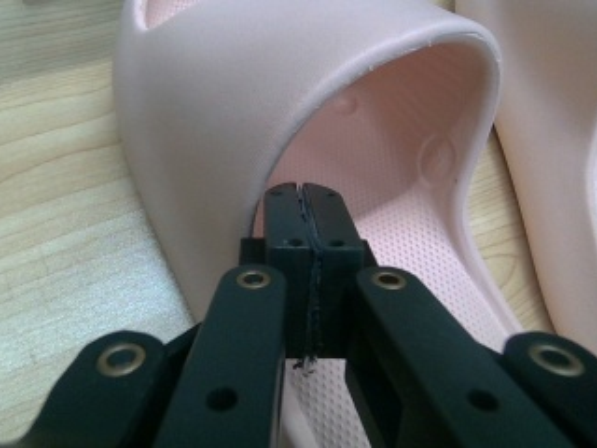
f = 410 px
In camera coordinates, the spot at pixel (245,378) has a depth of 5.5 cm.
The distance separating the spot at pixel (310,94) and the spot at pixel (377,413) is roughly 6.2 cm.
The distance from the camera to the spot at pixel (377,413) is 7.2 cm.
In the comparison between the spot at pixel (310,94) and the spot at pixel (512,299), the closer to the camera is the spot at pixel (310,94).
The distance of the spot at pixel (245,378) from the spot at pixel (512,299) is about 15.0 cm.
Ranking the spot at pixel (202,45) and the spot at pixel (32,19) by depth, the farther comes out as the spot at pixel (32,19).
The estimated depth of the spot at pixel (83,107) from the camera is 15.6 cm.
